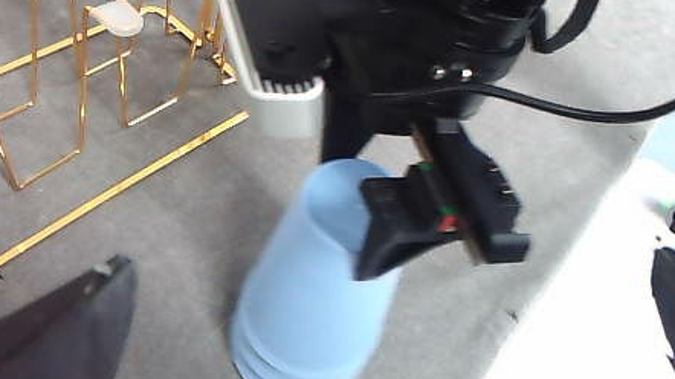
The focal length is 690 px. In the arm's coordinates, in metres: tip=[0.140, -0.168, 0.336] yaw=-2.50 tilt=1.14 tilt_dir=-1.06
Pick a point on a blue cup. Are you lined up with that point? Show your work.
Blue cup: pixel (304, 332)
Spot straight below the gripper: below the image
Offset right in the image ~ 0.012 m
Offset up in the image ~ 0.098 m
Image right, in the arm's axes = (cos(yaw), sin(yaw)) = (cos(-2.50), sin(-2.50)) = (-0.801, -0.598)
Image up, in the arm's axes = (-sin(yaw), cos(yaw)) = (0.598, -0.801)
Move = offset right * image right + offset up * image up = 0.012 * (-0.801, -0.598) + 0.098 * (0.598, -0.801) = (0.049, -0.086) m
New position = tip + move = (0.140, -0.168) + (0.049, -0.086) = (0.189, -0.254) m
Length of the move = sqrt(0.049**2 + (-0.086)**2) = 0.099 m
Lined up (within 0.02 m)? 0.099 >= 0.02, so no
